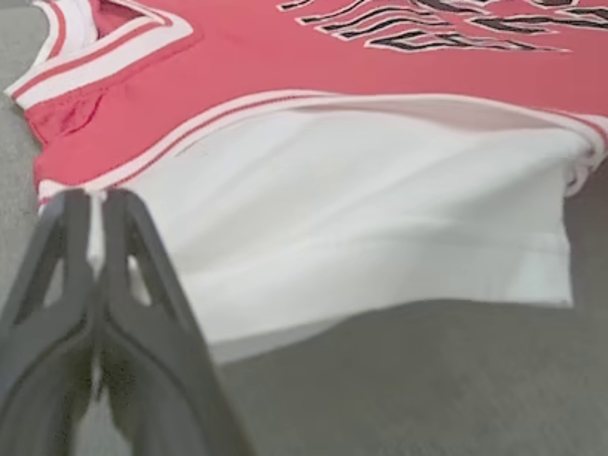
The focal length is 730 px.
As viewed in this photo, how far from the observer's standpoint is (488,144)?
0.630 ft

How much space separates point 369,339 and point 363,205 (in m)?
0.058

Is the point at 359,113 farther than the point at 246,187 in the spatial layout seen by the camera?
Yes

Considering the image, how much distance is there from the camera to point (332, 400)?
19.9 cm

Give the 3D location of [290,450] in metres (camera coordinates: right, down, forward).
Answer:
(-0.004, 0.053, 0.186)

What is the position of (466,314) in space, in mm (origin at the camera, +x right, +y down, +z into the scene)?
(44, 24, 232)

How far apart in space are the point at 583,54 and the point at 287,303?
8.14 inches

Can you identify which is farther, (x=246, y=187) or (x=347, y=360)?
(x=347, y=360)

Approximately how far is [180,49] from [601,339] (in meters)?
0.167

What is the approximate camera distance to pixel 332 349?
20.9cm

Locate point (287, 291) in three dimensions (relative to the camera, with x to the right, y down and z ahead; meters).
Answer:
(-0.004, 0.012, 0.148)

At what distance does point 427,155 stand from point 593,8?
216 millimetres

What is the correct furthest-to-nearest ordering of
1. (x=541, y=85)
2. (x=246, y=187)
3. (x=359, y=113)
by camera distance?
(x=541, y=85) > (x=359, y=113) > (x=246, y=187)

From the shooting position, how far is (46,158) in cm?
22.6

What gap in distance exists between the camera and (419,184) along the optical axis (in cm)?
17.8

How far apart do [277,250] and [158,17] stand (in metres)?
0.172

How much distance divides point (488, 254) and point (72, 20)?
19.4 centimetres

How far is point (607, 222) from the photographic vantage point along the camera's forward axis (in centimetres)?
27.8

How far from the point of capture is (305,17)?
1.045 ft

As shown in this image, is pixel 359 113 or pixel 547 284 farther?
pixel 359 113

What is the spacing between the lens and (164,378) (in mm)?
75

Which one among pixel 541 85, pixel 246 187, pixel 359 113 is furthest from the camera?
pixel 541 85

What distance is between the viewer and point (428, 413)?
0.672 ft
